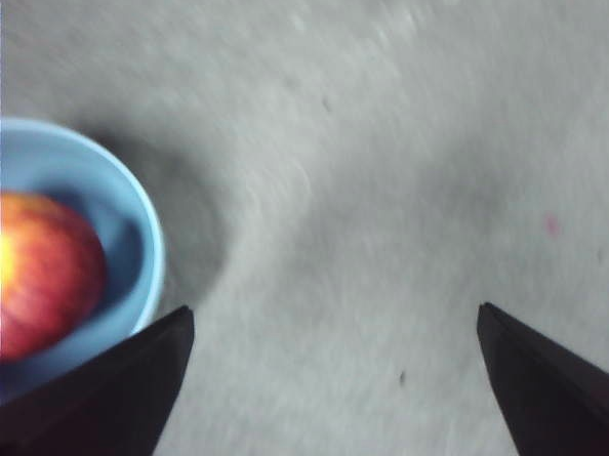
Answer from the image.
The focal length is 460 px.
What is the depth gap between the gripper fingertips and the bowl at (114, 221), along the approach direction only? In mm, please. Answer: 111 millimeters
What is the depth gap between the gripper fingertips and the apple at (46, 273), along the approach direction only? In mm, please. Answer: 51 millimeters
how much do we shift the wrist sideways to center the fingers on the bowl at (114, 221)
In mm, please. Answer: 112 millimeters to the left
what sideways move puts the gripper in line with the apple at (46, 273)? In mm, please. Answer: 110 millimeters to the left
